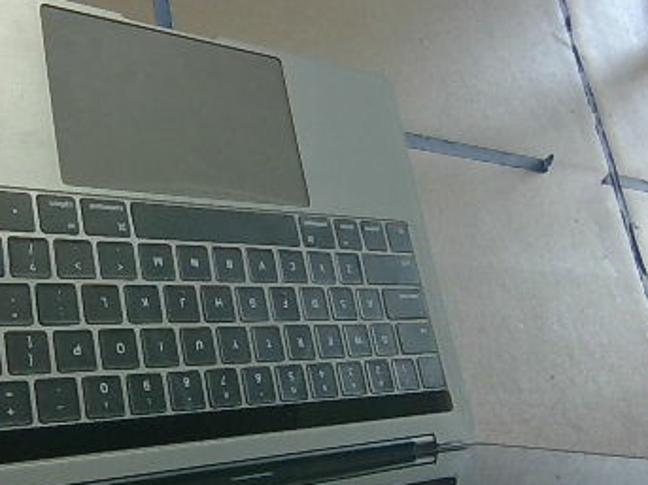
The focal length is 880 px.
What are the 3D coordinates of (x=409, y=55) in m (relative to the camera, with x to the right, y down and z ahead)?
(0.053, -0.118, 0.563)

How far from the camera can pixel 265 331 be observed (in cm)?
39.5

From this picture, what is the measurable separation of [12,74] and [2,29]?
2.1cm

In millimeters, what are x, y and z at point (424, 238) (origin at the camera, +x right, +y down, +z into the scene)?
(55, -2, 496)

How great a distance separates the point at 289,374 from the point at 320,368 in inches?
0.75

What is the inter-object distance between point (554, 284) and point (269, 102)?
0.796 feet

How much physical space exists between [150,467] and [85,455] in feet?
0.090

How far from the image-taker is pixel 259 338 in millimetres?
391

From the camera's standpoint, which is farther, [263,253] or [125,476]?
[263,253]

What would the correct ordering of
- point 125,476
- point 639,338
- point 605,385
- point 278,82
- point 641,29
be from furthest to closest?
point 641,29, point 639,338, point 605,385, point 278,82, point 125,476

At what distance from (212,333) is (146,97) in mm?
113

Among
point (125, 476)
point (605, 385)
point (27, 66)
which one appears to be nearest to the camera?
point (125, 476)

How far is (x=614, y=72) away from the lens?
75.4 cm

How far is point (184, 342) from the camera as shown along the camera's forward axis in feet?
1.192

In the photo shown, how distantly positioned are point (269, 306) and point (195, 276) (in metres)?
0.041

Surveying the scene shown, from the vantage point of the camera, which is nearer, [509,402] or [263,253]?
[263,253]

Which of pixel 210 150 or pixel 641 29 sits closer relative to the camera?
pixel 210 150

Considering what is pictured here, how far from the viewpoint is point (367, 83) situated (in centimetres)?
51.2

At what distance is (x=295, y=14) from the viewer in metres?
0.503

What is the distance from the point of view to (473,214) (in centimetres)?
54.9

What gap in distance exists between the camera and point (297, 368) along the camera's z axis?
40.0 cm

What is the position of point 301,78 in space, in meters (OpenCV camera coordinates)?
(-0.012, -0.088, 0.474)

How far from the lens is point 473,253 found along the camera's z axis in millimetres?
535
